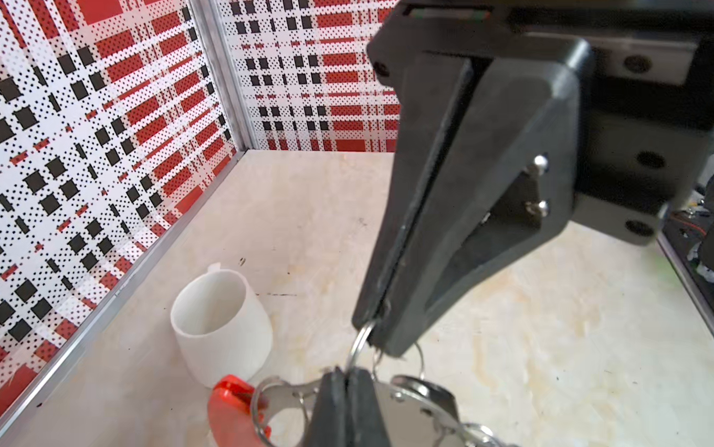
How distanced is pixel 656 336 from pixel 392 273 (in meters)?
0.431

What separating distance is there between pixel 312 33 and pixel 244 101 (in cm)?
22.4

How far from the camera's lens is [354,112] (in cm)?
73.9

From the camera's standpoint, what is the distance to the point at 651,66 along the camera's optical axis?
0.280 feet

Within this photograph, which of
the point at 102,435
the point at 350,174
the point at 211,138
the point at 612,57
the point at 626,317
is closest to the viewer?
the point at 612,57

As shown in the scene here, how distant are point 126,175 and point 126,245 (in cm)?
10.8

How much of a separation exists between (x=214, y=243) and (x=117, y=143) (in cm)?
20.9

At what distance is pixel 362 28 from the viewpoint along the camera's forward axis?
0.628m

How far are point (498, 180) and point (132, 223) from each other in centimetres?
64.6

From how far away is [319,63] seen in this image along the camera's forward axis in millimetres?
685

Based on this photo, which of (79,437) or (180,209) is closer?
(79,437)

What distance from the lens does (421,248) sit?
0.095 metres

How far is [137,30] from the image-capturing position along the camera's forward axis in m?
0.533

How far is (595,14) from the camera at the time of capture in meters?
0.088

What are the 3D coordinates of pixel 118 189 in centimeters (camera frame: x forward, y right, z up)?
(54.9, -38.0, 5.2)

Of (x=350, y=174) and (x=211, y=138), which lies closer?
(x=350, y=174)

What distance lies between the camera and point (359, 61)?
667mm

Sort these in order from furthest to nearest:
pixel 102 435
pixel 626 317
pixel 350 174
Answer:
1. pixel 350 174
2. pixel 626 317
3. pixel 102 435

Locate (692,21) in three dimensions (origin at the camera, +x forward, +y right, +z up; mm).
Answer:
(78, 75, 42)

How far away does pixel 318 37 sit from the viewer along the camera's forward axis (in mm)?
653

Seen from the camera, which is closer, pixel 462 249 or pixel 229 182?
pixel 462 249

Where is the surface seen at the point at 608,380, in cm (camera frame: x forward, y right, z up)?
(36.7, 24.4, -14.0)

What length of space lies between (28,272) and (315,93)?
0.539m
